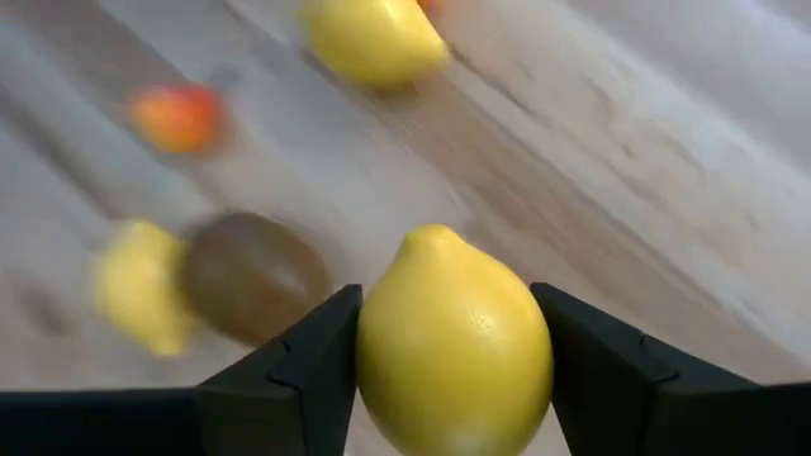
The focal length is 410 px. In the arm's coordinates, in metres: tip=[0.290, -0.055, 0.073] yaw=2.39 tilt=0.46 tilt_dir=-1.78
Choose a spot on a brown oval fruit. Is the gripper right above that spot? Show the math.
Brown oval fruit: at (255, 278)
Where the gripper would land: (454, 299)
Error right in the picture: about -0.082 m
Error up in the picture: about 0.001 m
Picture right, in the arm's axes = (cos(yaw), sin(yaw)) = (cos(2.39), sin(2.39)) = (-0.731, 0.683)
Picture up, in the arm's axes = (-sin(yaw), cos(yaw)) = (-0.683, -0.731)
Move = error right * picture right + error up * picture up = -0.082 * (-0.731, 0.683) + 0.001 * (-0.683, -0.731) = (0.059, -0.057) m
Goal = tip + move = (0.290, -0.055) + (0.059, -0.057) = (0.349, -0.112) m
Distance to move = sqrt(0.059^2 + (-0.057)^2) = 0.082 m
Lined up (within 0.02 m)? 0.082 >= 0.02, so no
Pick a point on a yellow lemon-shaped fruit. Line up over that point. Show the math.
Yellow lemon-shaped fruit: at (454, 346)
Where the gripper would land: (454, 299)
Error right in the picture: about 0.004 m
Error up in the picture: about -0.004 m
Picture right, in the arm's axes = (cos(yaw), sin(yaw)) = (cos(2.39), sin(2.39)) = (-0.731, 0.683)
Picture up, in the arm's axes = (-sin(yaw), cos(yaw)) = (-0.683, -0.731)
Move = error right * picture right + error up * picture up = 0.004 * (-0.731, 0.683) + (-0.004) * (-0.683, -0.731) = (0.000, 0.006) m
Goal = tip + move = (0.290, -0.055) + (0.000, 0.006) = (0.290, -0.049) m
Distance to move = sqrt(0.000^2 + 0.006^2) = 0.006 m
Already lined up (within 0.02 m)? 0.006 < 0.02, so yes
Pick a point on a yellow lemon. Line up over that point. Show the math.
Yellow lemon: at (140, 302)
Where the gripper would land: (454, 299)
Error right in the picture: about -0.139 m
Error up in the picture: about -0.011 m
Picture right, in the arm's axes = (cos(yaw), sin(yaw)) = (cos(2.39), sin(2.39)) = (-0.731, 0.683)
Picture up, in the arm's axes = (-sin(yaw), cos(yaw)) = (-0.683, -0.731)
Move = error right * picture right + error up * picture up = -0.139 * (-0.731, 0.683) + (-0.011) * (-0.683, -0.731) = (0.109, -0.087) m
Goal = tip + move = (0.290, -0.055) + (0.109, -0.087) = (0.399, -0.142) m
Distance to move = sqrt(0.109^2 + (-0.087)^2) = 0.139 m
Already lined up (within 0.02 m)? 0.139 >= 0.02, so no
